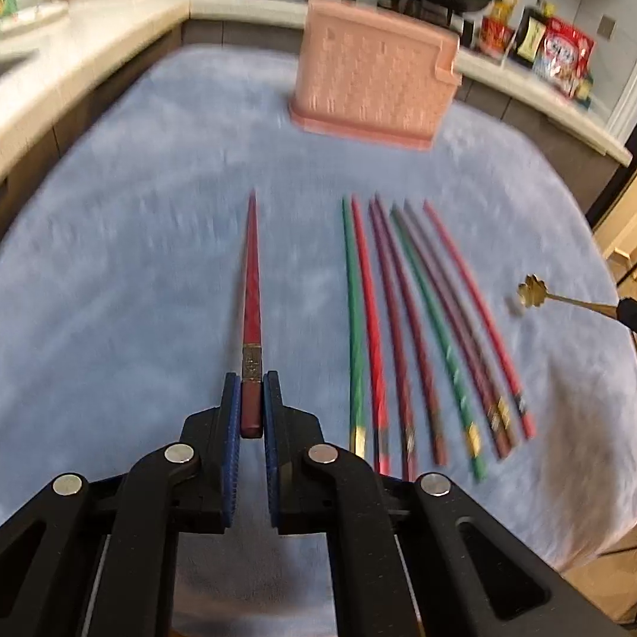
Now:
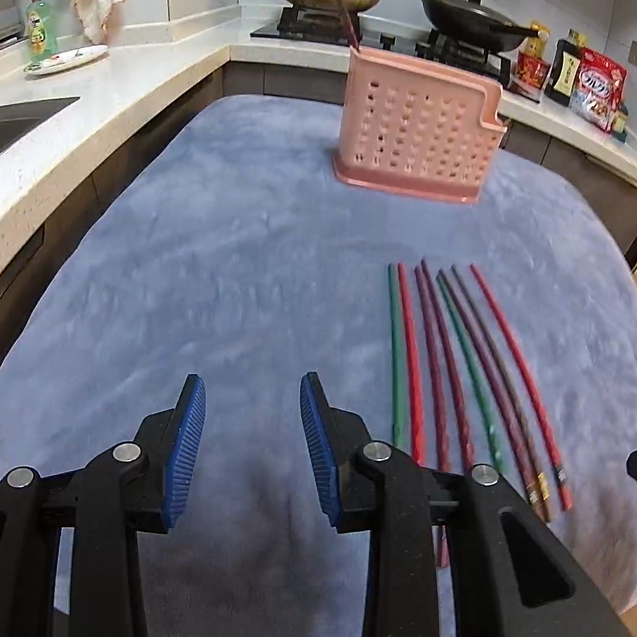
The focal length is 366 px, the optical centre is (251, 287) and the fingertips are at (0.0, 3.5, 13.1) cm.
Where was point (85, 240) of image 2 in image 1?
[45, 183]
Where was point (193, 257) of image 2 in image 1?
[153, 193]
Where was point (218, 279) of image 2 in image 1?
[177, 212]
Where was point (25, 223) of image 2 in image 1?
out of view
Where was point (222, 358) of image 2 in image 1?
[182, 282]
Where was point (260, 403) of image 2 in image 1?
[220, 323]
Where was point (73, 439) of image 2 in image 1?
[40, 371]
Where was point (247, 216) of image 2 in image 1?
[205, 156]
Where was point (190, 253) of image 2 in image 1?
[150, 190]
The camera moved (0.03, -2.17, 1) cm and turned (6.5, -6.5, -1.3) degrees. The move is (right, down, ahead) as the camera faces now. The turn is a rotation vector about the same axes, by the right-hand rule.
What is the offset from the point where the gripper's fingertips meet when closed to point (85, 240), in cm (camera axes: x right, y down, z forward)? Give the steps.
Match in image 1: (45, 183)
Lens distortion: too large to triangulate
Depth ~ 31.2 cm
Right of the camera ~ -15.4 cm
Down from the camera ~ -4.3 cm
Offset = (right, down, depth) - fingertips = (-15.4, -4.3, 31.2) - (0.0, 3.5, 13.1) = (-15.4, -7.8, 18.1) cm
Is that point where the fingertips would close? no
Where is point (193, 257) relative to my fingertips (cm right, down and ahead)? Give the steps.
Match in image 1: (153, 193)
Lens distortion: too large to triangulate
Depth ~ 30.0 cm
Right of the camera = (x - centre x) * depth / focal length = (193 - 251) * 30.0 / 366 = -4.8 cm
Down from the camera = (y - centre y) * depth / focal length = (257 - 287) * 30.0 / 366 = -2.5 cm
Offset = (right, down, depth) - fingertips = (-4.8, -2.5, 30.0) - (0.0, 3.5, 13.1) = (-4.8, -6.0, 16.9) cm
Is that point where the fingertips would close? no
